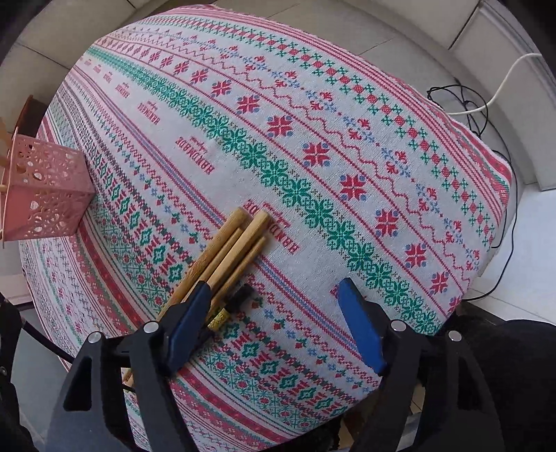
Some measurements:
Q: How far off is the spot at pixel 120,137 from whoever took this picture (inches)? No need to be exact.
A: 6
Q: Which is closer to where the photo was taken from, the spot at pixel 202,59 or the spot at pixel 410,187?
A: spot at pixel 410,187
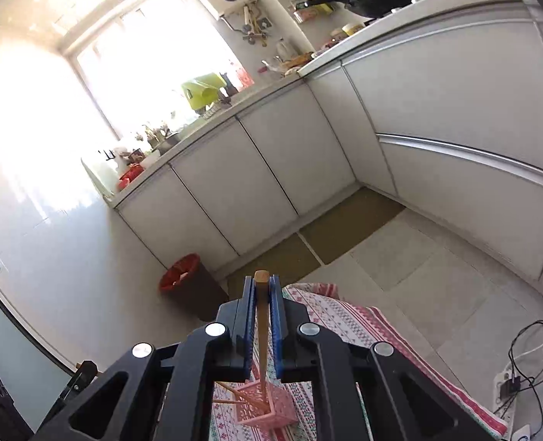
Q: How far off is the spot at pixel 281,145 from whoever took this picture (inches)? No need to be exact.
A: 45
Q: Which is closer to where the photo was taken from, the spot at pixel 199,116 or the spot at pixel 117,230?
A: spot at pixel 117,230
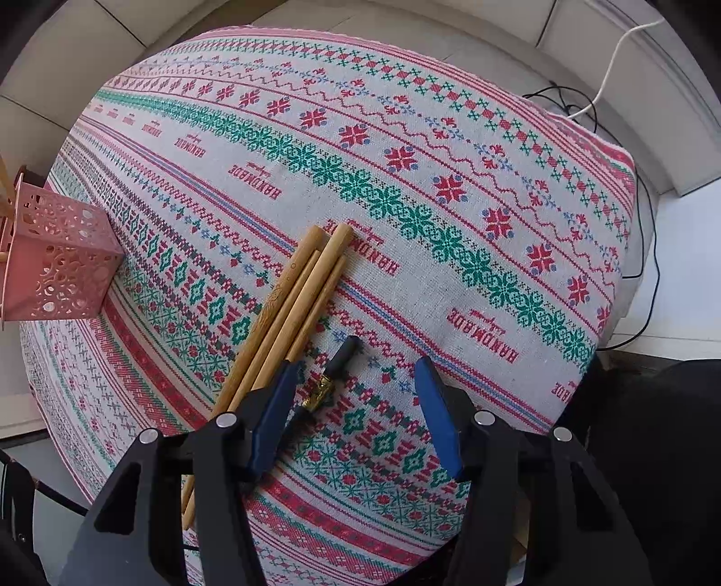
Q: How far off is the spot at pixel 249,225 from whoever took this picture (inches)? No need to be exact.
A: 5
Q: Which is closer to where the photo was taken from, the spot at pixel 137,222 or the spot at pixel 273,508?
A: spot at pixel 273,508
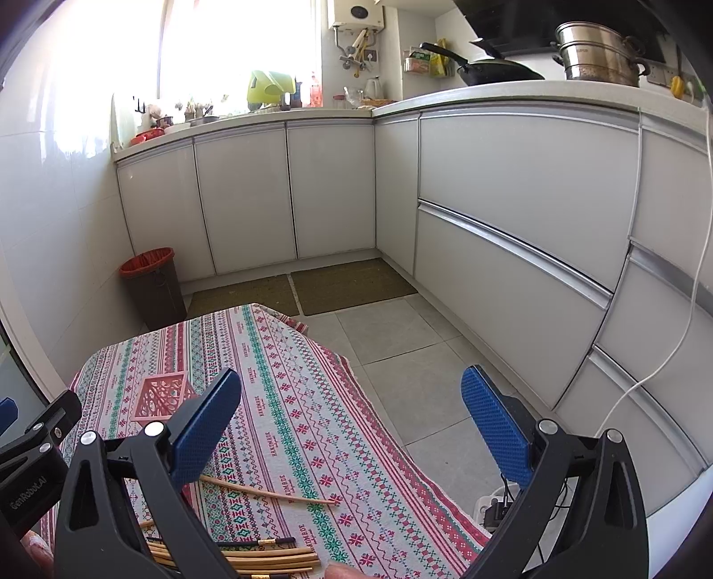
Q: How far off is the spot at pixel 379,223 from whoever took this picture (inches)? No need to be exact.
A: 51
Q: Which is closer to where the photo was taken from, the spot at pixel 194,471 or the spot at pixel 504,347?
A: spot at pixel 194,471
